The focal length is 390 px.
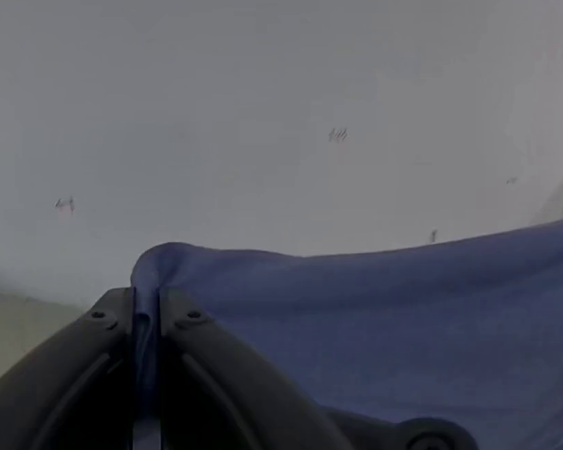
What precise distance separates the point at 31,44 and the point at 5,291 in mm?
706

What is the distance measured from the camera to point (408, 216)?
1.064 metres

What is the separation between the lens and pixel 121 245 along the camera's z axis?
91.8 centimetres

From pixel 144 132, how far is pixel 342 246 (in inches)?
23.00

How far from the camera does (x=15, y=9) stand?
24.22 inches

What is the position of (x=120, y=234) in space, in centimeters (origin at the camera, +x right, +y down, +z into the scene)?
(-38.8, 3.4, 90.6)

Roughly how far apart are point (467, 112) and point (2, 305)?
129.1 cm

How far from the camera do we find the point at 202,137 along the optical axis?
84.4cm

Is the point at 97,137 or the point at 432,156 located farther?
the point at 432,156

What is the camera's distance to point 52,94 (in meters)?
0.723

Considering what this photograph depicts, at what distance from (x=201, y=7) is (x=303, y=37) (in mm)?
236

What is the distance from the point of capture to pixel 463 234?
1.145 m

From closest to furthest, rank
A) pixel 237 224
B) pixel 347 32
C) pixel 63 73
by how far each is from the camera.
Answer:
1. pixel 63 73
2. pixel 347 32
3. pixel 237 224

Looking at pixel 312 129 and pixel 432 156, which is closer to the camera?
pixel 312 129

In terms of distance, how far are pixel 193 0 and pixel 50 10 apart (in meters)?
0.326

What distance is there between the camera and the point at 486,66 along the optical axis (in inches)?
37.01

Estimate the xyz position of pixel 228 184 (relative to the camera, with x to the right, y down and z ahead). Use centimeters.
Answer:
(-12.3, -9.5, 90.5)

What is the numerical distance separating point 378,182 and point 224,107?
1.431ft

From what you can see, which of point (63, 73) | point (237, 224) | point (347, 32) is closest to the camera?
point (63, 73)

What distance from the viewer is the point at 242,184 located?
91.4 centimetres

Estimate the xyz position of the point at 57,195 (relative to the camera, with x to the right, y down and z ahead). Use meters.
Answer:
(-0.531, -0.055, 0.828)

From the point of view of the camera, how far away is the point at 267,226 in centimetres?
97.5

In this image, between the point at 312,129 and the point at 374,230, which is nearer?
the point at 312,129
